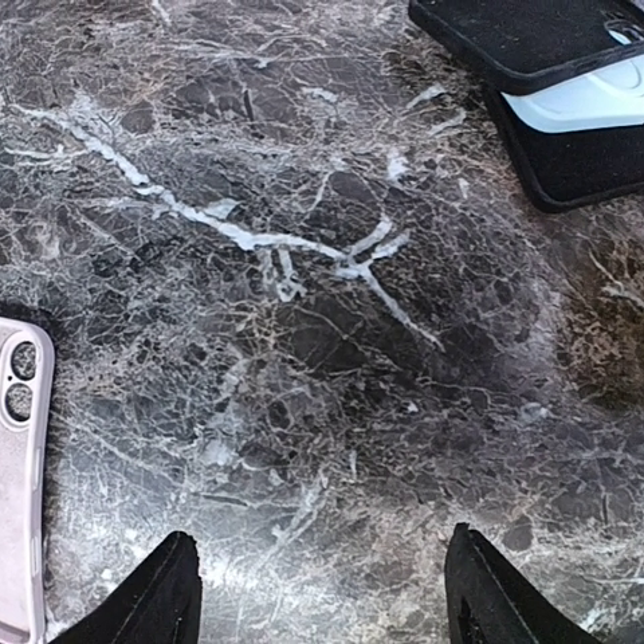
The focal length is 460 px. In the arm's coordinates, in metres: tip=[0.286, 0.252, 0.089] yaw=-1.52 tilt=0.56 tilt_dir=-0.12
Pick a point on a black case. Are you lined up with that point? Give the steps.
Black case: at (525, 46)
Spot straight below the gripper: (304, 479)
Error right in the picture ~ 0.097 m
Error up in the picture ~ 0.183 m
Picture right, in the arm's axes = (cos(yaw), sin(yaw)) = (cos(-1.52), sin(-1.52)) = (0.051, -0.999)
Picture up, in the arm's axes = (-sin(yaw), cos(yaw)) = (0.999, 0.051)
Move = error right * picture right + error up * picture up = 0.097 * (0.051, -0.999) + 0.183 * (0.999, 0.051) = (0.188, -0.088) m
Target = tip + move = (0.286, 0.252) + (0.188, -0.088) = (0.474, 0.164) m
Distance to move = sqrt(0.188**2 + (-0.088)**2) = 0.208 m
Lined up (within 0.02 m)? 0.208 >= 0.02, so no
